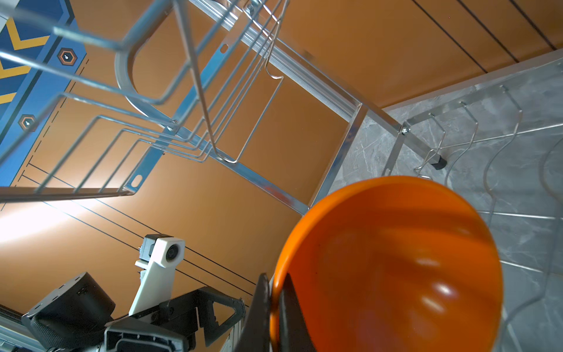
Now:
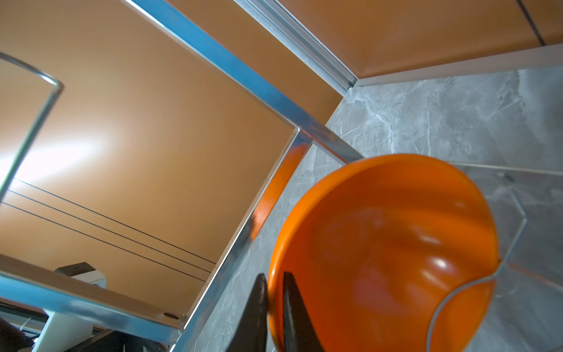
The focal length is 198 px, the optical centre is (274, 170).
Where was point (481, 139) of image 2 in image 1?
[462, 122]
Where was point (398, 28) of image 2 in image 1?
[396, 73]
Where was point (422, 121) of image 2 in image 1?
[424, 123]
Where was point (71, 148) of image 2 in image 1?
hidden
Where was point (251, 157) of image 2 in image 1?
[285, 177]
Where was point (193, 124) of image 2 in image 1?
[240, 151]
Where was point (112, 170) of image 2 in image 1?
[172, 190]
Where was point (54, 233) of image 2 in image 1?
[113, 249]
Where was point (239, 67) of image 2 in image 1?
[333, 80]
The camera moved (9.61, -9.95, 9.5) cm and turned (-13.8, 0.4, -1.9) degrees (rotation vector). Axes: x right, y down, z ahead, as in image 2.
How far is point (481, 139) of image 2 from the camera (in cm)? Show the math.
In image 1: (462, 122)
Lens distortion: small
With the camera's turn undone = (462, 122) rotated by (13.8, -0.4, 1.9) degrees = (479, 75)
Disparity in y = 75 − 139 = -64 px
Pixels from centre = 75 − 170 = -95 px
Depth = (focal length × move down − pixels from centre × move ahead) / disparity = (198 × (-9.95) − (-95) × 9.5) / (-64) = (-1970.1 − (-902.5)) / (-64) = -1067.6 / (-64) = 16.7 cm
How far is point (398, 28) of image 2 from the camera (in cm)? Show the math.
In image 1: (396, 73)
Lens distortion: small, but non-square pixels can throw off triangulation
Depth by eye ≈ 28.1 cm
